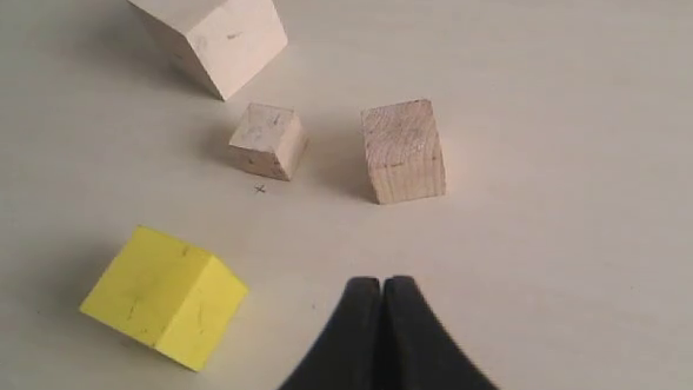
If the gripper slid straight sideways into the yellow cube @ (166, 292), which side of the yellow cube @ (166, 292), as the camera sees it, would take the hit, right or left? Right
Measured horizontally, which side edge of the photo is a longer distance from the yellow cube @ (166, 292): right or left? Right
